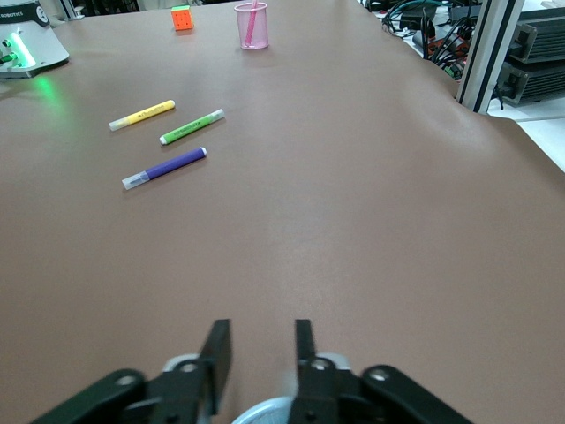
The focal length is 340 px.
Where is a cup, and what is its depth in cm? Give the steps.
Position in the image: (252, 19)
Endpoints: (238, 26), (266, 25)
Size in the image = √((266 − 238)² + (26 − 25)²) = 28 px
True size ≈ 7.5 cm
Distance = focal length × true size ÷ size in the image = 340 × 7.5 ÷ 28 = 91.1 cm
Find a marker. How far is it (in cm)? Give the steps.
Position in the image: (195, 155)
Endpoints: (123, 185), (205, 150)
Size in the image = √((205 − 123)² + (185 − 150)²) = 89 px
True size ≈ 13.0 cm
Distance = focal length × true size ÷ size in the image = 340 × 13.0 ÷ 89 = 49.7 cm
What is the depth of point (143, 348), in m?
0.304
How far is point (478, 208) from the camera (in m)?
0.409
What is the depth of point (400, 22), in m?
0.993
